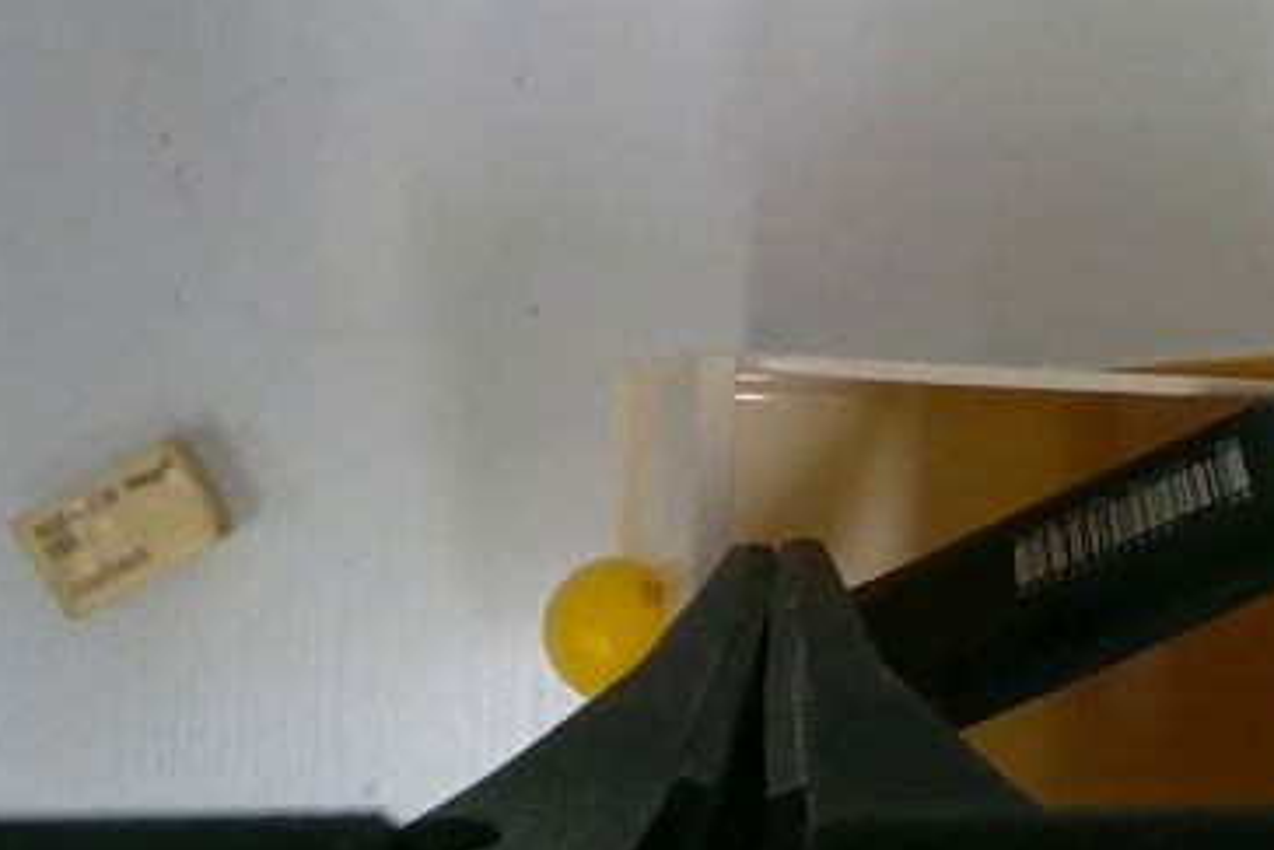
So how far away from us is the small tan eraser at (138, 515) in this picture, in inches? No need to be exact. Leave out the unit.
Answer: 10
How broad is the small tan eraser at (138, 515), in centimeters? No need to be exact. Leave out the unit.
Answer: 2
